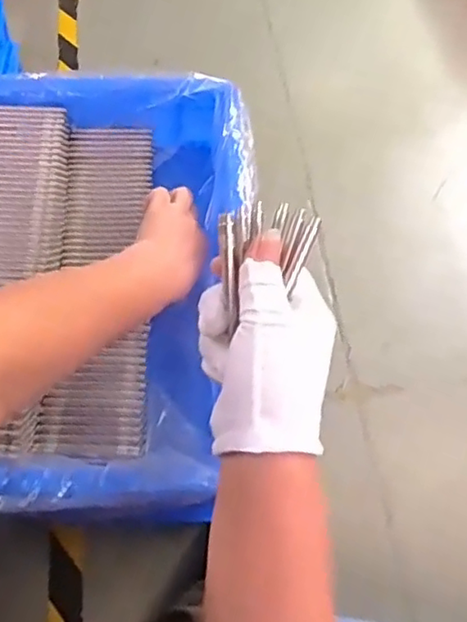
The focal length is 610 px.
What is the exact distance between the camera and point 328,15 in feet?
4.010

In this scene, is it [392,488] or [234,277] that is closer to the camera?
[234,277]

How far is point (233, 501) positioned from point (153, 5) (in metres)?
1.975

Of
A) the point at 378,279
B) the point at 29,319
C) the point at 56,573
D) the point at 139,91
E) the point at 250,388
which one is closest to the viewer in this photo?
the point at 250,388

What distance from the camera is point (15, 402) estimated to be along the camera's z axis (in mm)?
384

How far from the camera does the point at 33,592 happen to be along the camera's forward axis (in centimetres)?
89.8

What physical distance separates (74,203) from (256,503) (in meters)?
0.421

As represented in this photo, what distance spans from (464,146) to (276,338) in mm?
940

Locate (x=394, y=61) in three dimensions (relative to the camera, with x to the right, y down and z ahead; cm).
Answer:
(32.8, -50.6, 119.5)

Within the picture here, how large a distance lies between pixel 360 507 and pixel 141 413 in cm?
46.8

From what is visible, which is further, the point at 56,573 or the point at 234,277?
the point at 56,573

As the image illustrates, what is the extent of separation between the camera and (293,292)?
35.3 cm

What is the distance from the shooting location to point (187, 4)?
1.939 meters

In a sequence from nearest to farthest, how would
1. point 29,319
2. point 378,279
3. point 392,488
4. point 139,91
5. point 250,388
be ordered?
point 250,388, point 29,319, point 139,91, point 392,488, point 378,279

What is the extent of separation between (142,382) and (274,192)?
0.586m

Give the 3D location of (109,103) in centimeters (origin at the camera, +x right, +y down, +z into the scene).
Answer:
(-13.7, -22.9, 63.5)

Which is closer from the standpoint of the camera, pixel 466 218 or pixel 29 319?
pixel 29 319

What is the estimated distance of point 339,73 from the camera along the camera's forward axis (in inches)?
45.93

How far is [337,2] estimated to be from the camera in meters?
1.244

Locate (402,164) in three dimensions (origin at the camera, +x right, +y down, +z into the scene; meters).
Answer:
(0.309, -0.271, 1.114)

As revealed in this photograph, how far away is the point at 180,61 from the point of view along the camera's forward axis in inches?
77.73

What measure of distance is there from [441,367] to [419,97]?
0.533m

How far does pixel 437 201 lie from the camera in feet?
3.551
